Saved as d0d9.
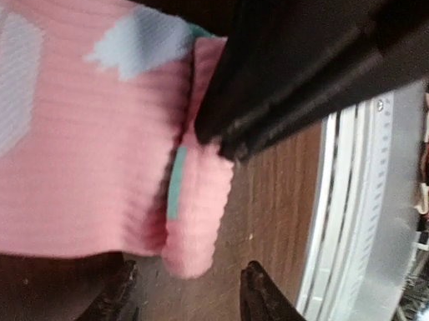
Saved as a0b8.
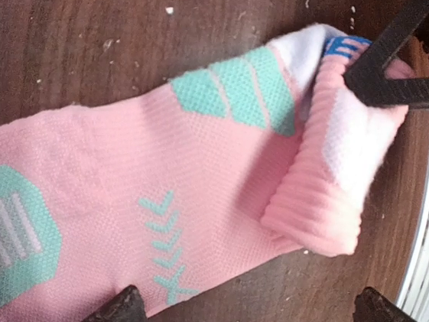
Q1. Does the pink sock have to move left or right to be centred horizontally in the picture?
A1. right

